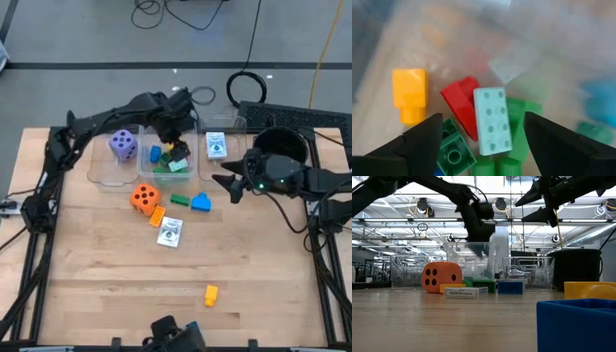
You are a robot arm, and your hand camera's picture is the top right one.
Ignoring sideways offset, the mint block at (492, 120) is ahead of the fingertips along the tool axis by 5 cm.
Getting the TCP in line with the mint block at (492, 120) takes 1 cm right and 3 cm down.
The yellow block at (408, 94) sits 9 cm from the gripper's fingertips.
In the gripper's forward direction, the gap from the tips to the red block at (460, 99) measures 6 cm.
